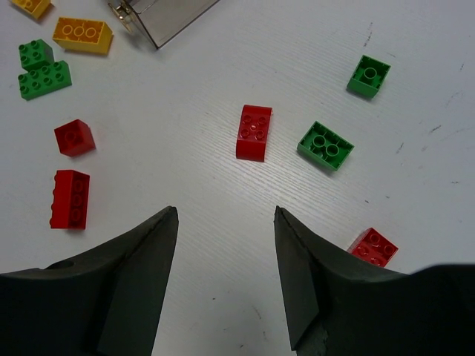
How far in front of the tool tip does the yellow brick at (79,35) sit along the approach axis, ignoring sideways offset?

28.2 centimetres.

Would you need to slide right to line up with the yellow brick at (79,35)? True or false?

False.

